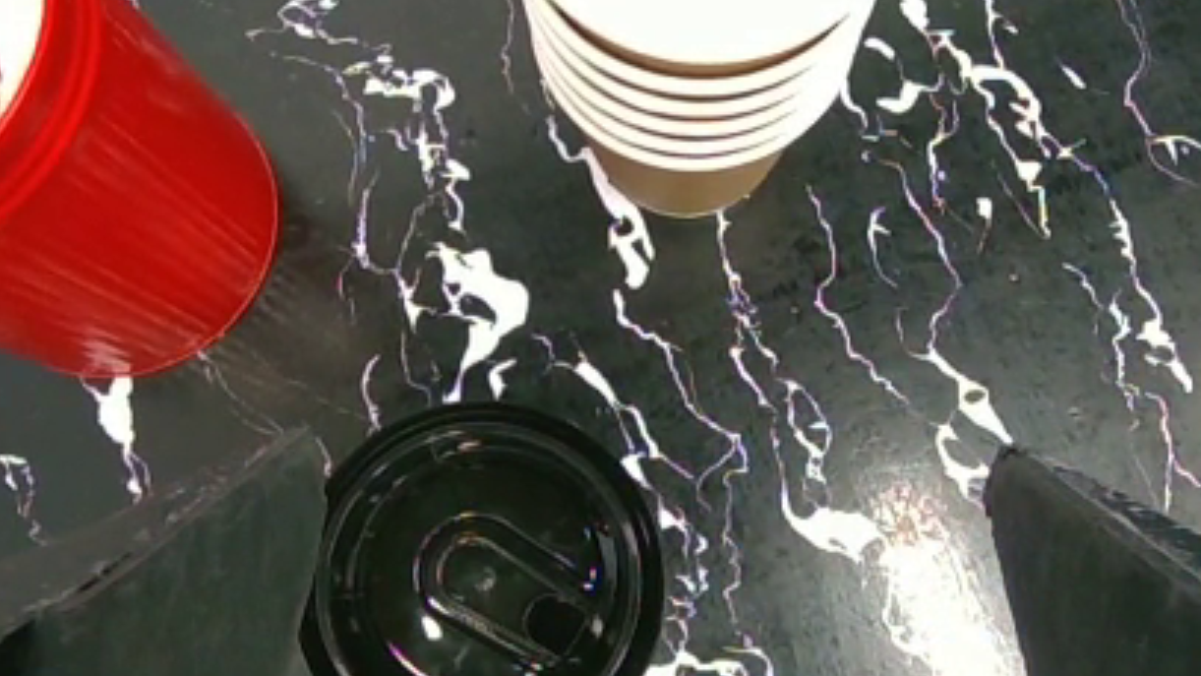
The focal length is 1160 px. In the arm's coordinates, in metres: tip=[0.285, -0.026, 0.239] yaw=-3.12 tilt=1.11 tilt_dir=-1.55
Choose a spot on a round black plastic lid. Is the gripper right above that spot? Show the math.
Round black plastic lid: pixel (479, 630)
Spot straight below the gripper: (662, 538)
Offset right in the picture ≈ -0.046 m
Offset up in the picture ≈ -0.023 m
Picture right, in the arm's axes = (cos(yaw), sin(yaw)) = (cos(-3.12), sin(-3.12)) = (-1.000, -0.022)
Picture up, in the arm's axes = (-sin(yaw), cos(yaw)) = (0.022, -1.000)
Move = offset right × picture right + offset up × picture up = -0.046 × (-1.000, -0.022) + (-0.023) × (0.022, -1.000) = (0.045, 0.024) m
Target = tip + move = (0.285, -0.026) + (0.045, 0.024) = (0.330, -0.002) m
Distance to move = √(0.045² + 0.024²) = 0.051 m
Lined up (within 0.02 m)? 0.051 ≥ 0.02, so no
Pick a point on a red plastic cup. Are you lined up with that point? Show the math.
Red plastic cup: pixel (98, 240)
Spot straight below the gripper: (662, 538)
Offset right in the picture ≈ -0.145 m
Offset up in the picture ≈ 0.070 m
Picture right, in the arm's axes = (cos(yaw), sin(yaw)) = (cos(-3.12), sin(-3.12)) = (-1.000, -0.022)
Picture up, in the arm's axes = (-sin(yaw), cos(yaw)) = (0.022, -1.000)
Move = offset right × picture right + offset up × picture up = -0.145 × (-1.000, -0.022) + 0.070 × (0.022, -1.000) = (0.147, -0.067) m
Target = tip + move = (0.285, -0.026) + (0.147, -0.067) = (0.432, -0.093) m
Distance to move = √(0.147² + (-0.067)²) = 0.162 m
Lined up (within 0.02 m)? 0.162 ≥ 0.02, so no
